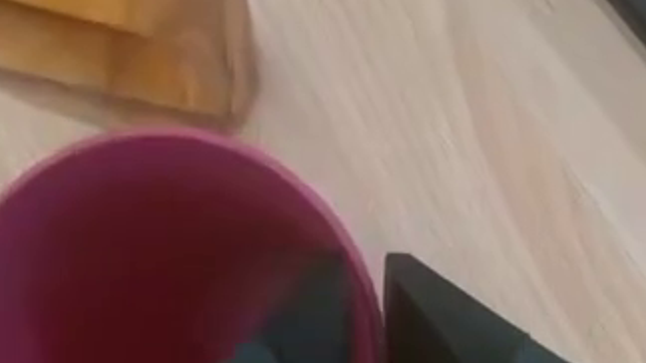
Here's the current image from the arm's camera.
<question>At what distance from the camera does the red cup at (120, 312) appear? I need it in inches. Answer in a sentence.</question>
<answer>Its depth is about 5.4 inches.</answer>
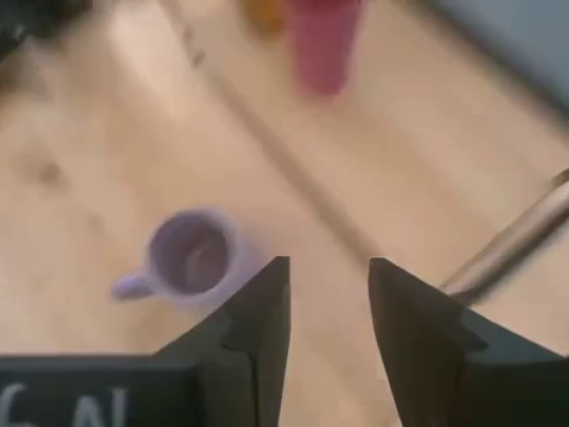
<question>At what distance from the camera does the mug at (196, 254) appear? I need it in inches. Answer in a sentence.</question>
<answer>Its depth is about 16.9 inches.</answer>
